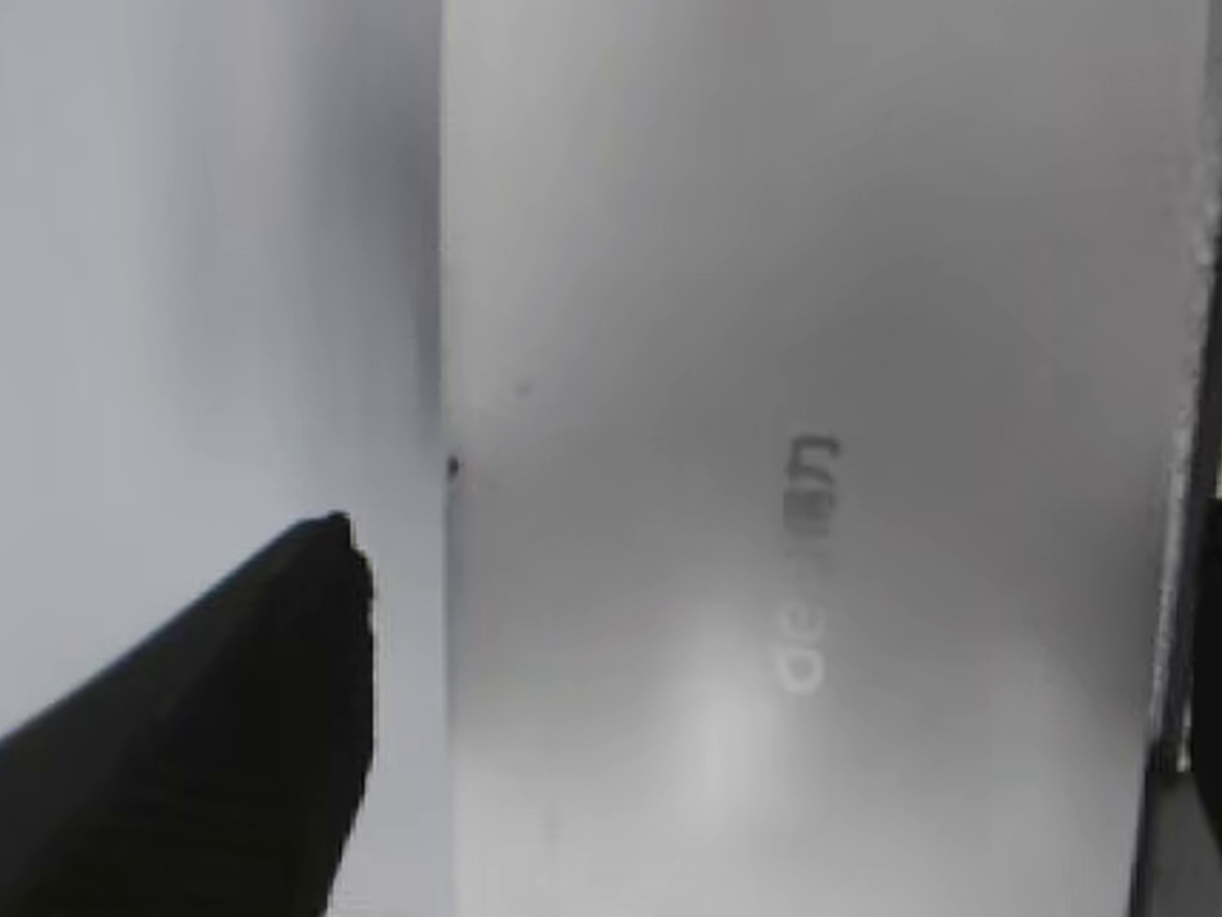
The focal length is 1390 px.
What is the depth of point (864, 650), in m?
0.123
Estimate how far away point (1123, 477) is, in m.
0.119
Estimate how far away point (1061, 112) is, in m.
0.114
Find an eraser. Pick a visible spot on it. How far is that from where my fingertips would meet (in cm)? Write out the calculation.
Where the fingertips would meet: at (776, 602), depth ≈ 12.1 cm
Eraser: at (824, 417), depth ≈ 11.8 cm
Ahead = object depth - fingertip depth = 11.8 - 12.1 = -0.3 cm
Right of the fingertips ≈ 0.4 cm
Down from the fingertips ≈ -1.6 cm
Distance = sqrt(ahead^2 + right^2 + down^2) = sqrt((-0.3)^2 + 0.4^2 + (-1.6)^2) = 1.7 cm
